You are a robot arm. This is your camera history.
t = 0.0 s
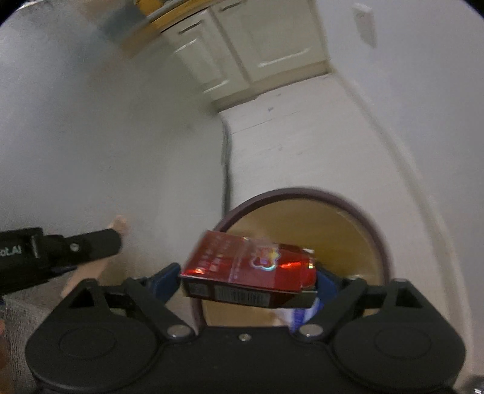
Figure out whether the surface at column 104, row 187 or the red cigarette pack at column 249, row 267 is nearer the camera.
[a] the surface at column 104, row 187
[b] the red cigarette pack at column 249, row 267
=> b
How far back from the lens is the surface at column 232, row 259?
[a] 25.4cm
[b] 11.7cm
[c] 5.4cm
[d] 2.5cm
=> b
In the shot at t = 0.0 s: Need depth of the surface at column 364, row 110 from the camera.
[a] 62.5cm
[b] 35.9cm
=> a
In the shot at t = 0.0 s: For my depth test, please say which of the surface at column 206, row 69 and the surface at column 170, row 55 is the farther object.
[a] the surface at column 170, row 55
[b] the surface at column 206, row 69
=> b
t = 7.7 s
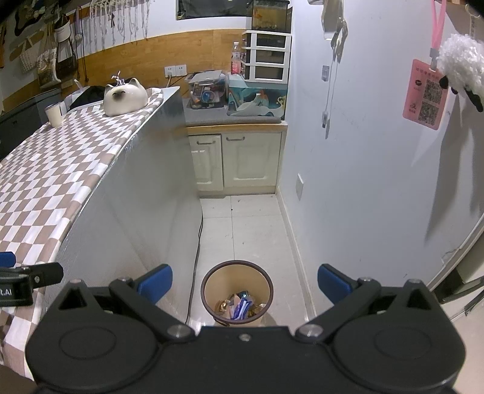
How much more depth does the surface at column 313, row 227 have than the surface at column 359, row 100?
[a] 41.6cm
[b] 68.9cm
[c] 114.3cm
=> a
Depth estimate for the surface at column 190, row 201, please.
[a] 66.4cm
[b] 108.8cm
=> b
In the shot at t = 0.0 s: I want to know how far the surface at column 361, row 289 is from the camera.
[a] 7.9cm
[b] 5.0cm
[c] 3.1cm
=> a
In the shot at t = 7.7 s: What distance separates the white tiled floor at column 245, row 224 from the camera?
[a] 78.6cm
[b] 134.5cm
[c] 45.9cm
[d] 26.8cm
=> b
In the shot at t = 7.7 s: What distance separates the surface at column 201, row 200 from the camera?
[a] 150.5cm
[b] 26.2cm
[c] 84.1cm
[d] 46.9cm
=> a
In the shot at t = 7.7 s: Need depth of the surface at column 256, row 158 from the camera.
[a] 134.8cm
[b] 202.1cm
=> a
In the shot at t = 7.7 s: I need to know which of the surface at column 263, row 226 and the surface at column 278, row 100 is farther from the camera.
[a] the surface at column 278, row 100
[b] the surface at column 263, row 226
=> b
